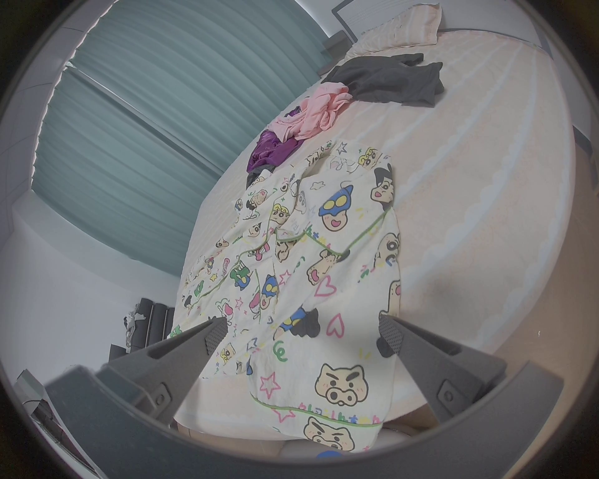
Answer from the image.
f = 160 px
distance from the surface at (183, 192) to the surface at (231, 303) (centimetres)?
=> 165.9 centimetres.
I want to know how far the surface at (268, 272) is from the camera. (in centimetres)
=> 24.1 centimetres.
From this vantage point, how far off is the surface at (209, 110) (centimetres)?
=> 104.4 centimetres.
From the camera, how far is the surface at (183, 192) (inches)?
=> 55.2 inches.
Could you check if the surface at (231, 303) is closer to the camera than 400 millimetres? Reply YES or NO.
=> YES.
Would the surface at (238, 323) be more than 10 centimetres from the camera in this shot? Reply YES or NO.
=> YES.
